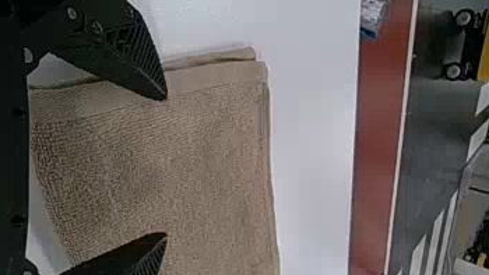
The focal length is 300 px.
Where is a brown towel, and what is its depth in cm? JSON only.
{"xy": [151, 166], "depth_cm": 20.0}
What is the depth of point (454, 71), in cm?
333.8
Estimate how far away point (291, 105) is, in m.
0.30
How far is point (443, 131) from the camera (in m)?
4.05
